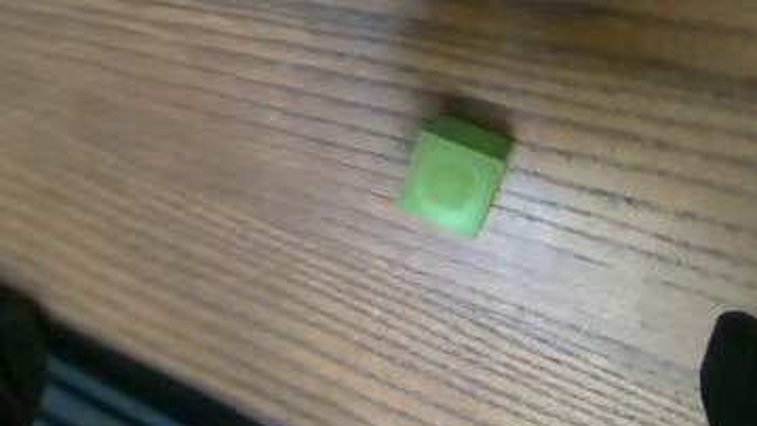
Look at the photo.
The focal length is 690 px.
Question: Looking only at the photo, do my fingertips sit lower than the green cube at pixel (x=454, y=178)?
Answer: Yes

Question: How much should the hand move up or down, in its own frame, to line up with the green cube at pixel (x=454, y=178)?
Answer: Down by 3.1 centimetres

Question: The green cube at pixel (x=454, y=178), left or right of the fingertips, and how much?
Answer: Right by 2.3 centimetres

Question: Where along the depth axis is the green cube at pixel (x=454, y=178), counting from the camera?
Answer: 19.8 centimetres

